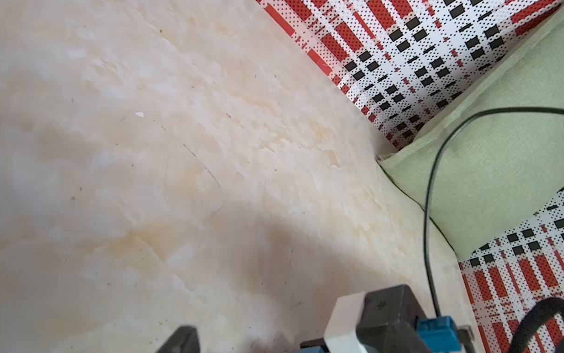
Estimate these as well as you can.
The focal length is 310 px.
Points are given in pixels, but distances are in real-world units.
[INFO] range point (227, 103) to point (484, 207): 577mm
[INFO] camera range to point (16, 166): 180mm
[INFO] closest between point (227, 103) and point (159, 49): Point (159, 49)
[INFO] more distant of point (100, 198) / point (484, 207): Point (484, 207)
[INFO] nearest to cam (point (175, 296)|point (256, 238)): Point (175, 296)
